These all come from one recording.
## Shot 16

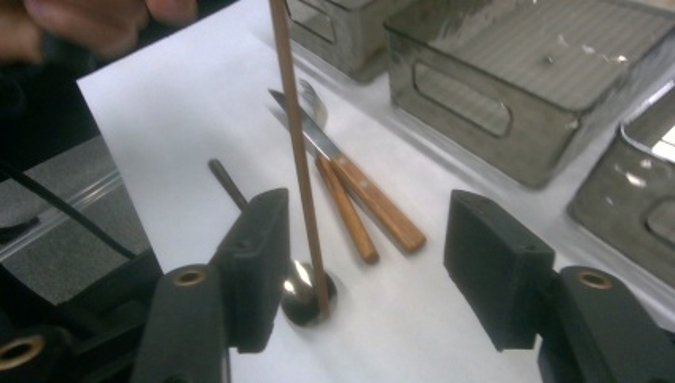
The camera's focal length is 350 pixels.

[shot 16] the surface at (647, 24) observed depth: 31.9 centimeters
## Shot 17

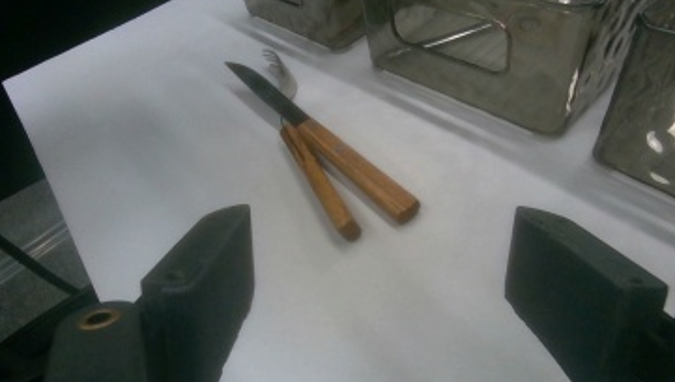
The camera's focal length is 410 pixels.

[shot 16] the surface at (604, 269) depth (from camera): 20.8 centimeters
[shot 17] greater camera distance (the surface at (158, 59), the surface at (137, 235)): the surface at (158, 59)
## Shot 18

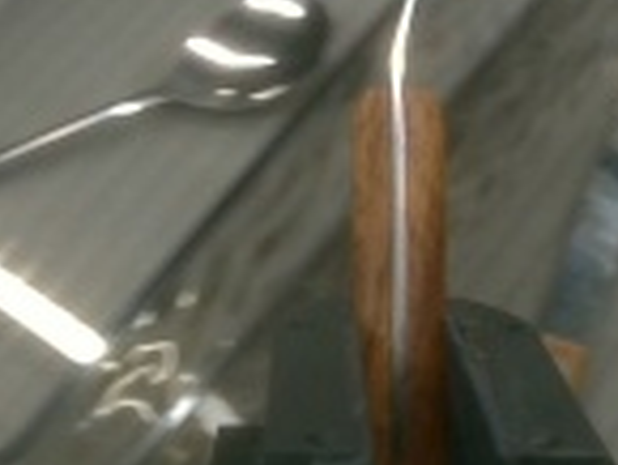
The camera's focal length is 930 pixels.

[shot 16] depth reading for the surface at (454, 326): 20.5 centimeters
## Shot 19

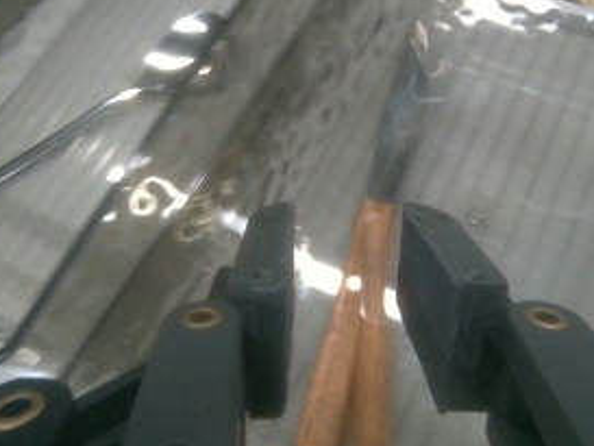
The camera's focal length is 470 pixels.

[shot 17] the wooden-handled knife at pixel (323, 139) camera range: 24.9 centimeters
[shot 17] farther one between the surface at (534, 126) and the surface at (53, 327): the surface at (53, 327)
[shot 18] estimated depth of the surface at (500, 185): 26.5 centimeters
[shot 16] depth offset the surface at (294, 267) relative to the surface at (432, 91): -7.4 centimeters
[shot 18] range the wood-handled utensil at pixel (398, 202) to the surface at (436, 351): 1.4 centimeters
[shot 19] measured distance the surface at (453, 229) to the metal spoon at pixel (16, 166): 23.1 centimeters
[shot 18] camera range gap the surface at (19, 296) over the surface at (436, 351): 16.7 centimeters
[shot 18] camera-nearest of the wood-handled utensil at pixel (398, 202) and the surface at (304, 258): the wood-handled utensil at pixel (398, 202)
